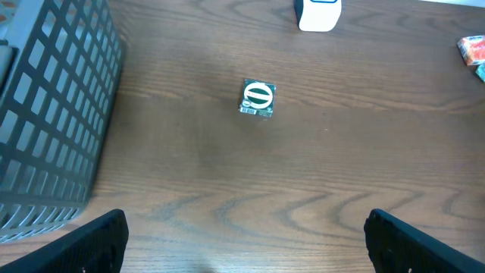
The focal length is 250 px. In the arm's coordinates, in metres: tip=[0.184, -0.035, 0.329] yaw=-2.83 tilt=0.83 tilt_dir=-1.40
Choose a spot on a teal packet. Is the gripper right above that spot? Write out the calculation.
Teal packet: at (256, 105)
Spot straight below the gripper: (212, 229)
Gap right in the picture ≈ 0.072 m
Gap up in the picture ≈ 0.223 m
Picture right, in the arm's axes = (cos(yaw), sin(yaw)) = (cos(-2.83), sin(-2.83)) = (-0.952, -0.307)
Picture up, in the arm's axes = (-sin(yaw), cos(yaw)) = (0.307, -0.952)
Move = gap right × picture right + gap up × picture up = 0.072 × (-0.952, -0.307) + 0.223 × (0.307, -0.952) = (0.000, -0.234) m
Goal = tip + move = (0.184, -0.035) + (0.000, -0.234) = (0.184, -0.269) m
Length of the move = √(0.000² + (-0.234)²) = 0.234 m
Lined up (within 0.02 m)? 0.234 ≥ 0.02, so no
